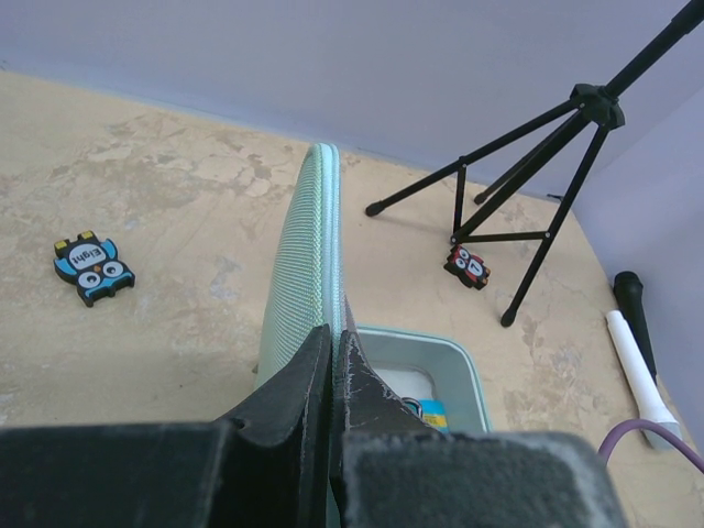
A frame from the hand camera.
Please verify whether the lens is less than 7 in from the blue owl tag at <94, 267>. No.
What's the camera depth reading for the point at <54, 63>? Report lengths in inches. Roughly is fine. Its depth is about 21 in.
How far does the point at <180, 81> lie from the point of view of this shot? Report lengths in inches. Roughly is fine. I'd say 23 in.
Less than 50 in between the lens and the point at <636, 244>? Yes.
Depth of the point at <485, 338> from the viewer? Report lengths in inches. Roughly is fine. The depth is 24 in.
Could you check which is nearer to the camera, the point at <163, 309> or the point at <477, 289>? Looks like the point at <163, 309>.
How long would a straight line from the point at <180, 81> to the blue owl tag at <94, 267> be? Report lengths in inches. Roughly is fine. Approximately 12 in.
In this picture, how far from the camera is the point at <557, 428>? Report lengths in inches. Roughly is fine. Its depth is about 23 in.
